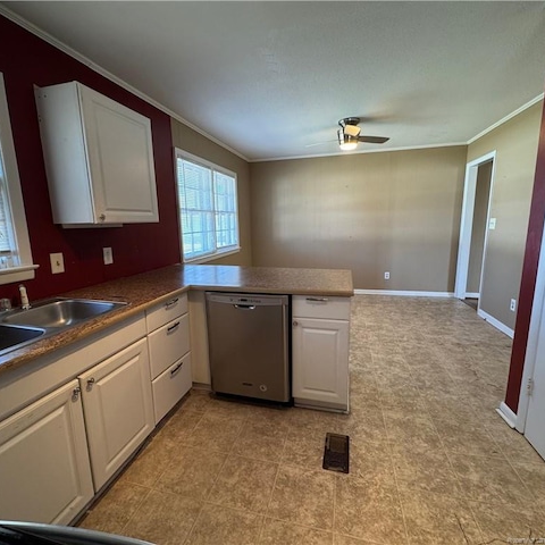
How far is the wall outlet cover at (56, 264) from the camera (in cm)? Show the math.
Opposite edges: (56, 252), (58, 273)
Real size ≈ 13.1 cm
Size in pixels = √((58 - 56)² + (273 - 252)²) = 21 px
Focal length ≈ 290 px
Distance = focal length · real size / size in pixels = 290 · 13.1 / 21 = 180.9 cm
